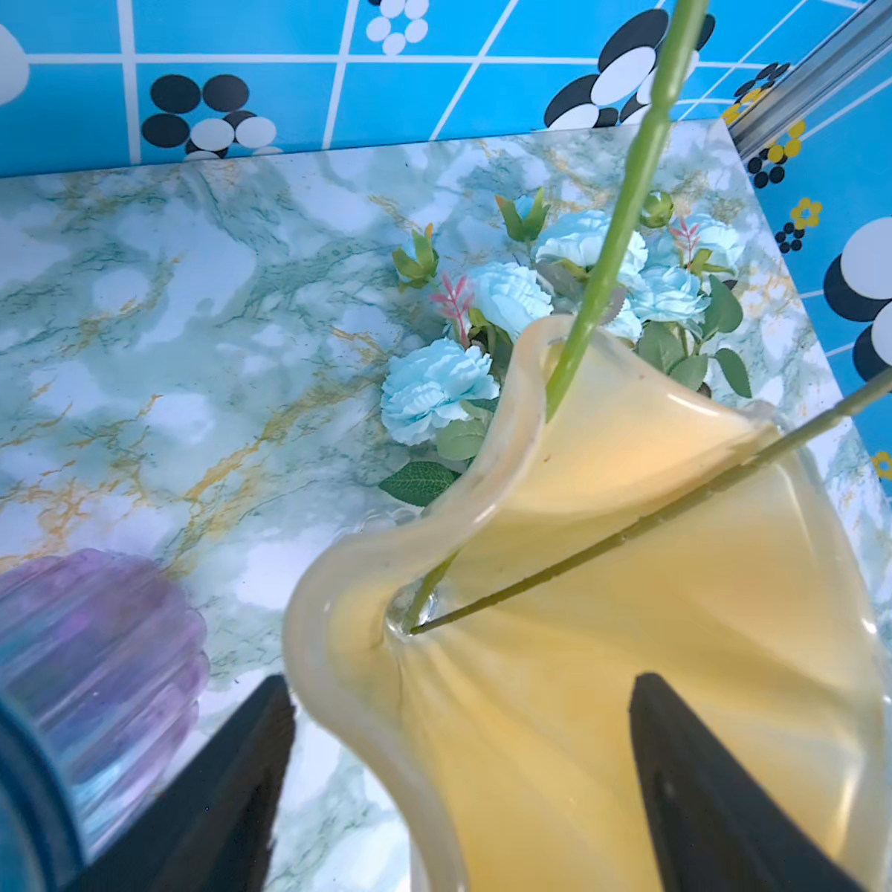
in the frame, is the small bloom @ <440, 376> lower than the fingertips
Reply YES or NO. NO
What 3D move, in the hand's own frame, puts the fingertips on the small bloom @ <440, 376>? 0.3in left, 0.8in down, 8.0in forward
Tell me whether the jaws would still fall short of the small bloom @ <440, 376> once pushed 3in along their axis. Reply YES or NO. YES
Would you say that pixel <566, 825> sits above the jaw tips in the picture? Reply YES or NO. NO
